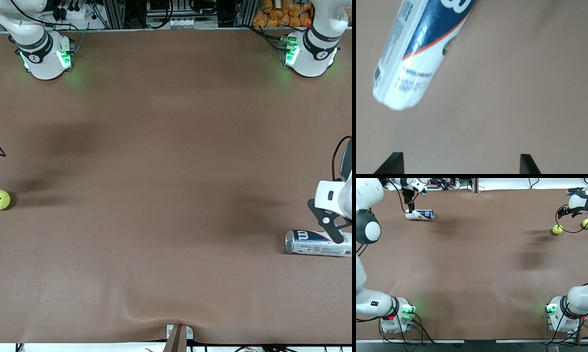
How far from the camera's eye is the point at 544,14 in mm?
271

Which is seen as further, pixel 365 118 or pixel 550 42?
pixel 365 118

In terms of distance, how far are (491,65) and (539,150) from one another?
22.0 cm

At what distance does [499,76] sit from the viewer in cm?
32.2

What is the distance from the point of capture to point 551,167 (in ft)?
1.41

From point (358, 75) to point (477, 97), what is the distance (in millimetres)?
203

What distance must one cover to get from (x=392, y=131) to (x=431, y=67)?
8.29 inches

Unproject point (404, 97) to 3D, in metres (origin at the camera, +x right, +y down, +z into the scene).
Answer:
(-0.091, 0.015, 0.268)

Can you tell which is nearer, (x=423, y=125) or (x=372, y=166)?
(x=423, y=125)

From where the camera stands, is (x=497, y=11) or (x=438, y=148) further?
(x=438, y=148)

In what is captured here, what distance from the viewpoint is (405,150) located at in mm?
420

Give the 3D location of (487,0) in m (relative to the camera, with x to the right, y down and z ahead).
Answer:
(0.021, -0.115, 0.266)

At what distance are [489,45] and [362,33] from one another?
0.19 m

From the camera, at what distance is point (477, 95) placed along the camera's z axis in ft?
1.12

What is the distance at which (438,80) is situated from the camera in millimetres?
330

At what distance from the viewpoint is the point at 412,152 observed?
1.386 ft

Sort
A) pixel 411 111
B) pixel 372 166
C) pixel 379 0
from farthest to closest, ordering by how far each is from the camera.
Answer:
pixel 372 166 > pixel 411 111 > pixel 379 0

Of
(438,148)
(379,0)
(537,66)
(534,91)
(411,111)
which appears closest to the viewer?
(379,0)

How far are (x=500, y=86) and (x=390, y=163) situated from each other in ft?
0.76

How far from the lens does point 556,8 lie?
267 millimetres

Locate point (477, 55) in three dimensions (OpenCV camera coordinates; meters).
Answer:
(0.009, -0.049, 0.306)

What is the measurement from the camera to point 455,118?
0.37 meters

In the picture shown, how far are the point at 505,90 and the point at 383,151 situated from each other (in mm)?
294
